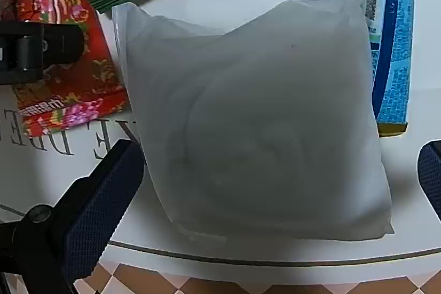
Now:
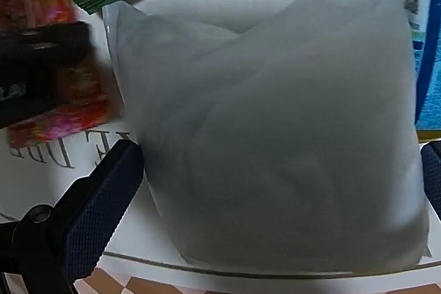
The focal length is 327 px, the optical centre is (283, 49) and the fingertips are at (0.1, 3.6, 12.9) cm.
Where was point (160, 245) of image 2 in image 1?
[148, 229]
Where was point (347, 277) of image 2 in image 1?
[321, 265]
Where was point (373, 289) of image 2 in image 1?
[346, 280]
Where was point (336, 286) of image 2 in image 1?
[310, 274]
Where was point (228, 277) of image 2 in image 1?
[210, 263]
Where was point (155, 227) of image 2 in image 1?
[145, 209]
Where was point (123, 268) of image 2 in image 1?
[111, 254]
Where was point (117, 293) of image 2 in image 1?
[104, 282]
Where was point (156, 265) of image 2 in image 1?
[143, 251]
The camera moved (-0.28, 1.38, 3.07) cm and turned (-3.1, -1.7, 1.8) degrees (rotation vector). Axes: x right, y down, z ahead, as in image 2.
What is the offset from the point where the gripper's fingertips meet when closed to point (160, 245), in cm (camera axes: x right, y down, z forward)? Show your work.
In image 1: (148, 229)
Lens distortion: too large to triangulate
Estimated depth ~ 12.7 cm
Right of the camera ~ -5.8 cm
Down from the camera ~ 9.3 cm
Offset = (right, down, depth) - fingertips = (-5.8, 9.3, 12.7) - (0.1, 3.6, 12.9) = (-5.9, 5.7, -0.2) cm
Between the fingers? no
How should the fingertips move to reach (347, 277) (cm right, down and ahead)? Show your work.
In image 1: (321, 265)
Lens distortion: too large to triangulate
Estimated depth ~ 12.4 cm
Right of the camera ~ 3.0 cm
Down from the camera ~ 10.7 cm
Offset = (right, down, depth) - fingertips = (3.0, 10.7, 12.4) - (0.1, 3.6, 12.9) = (2.9, 7.1, -0.5) cm
Between the fingers? no
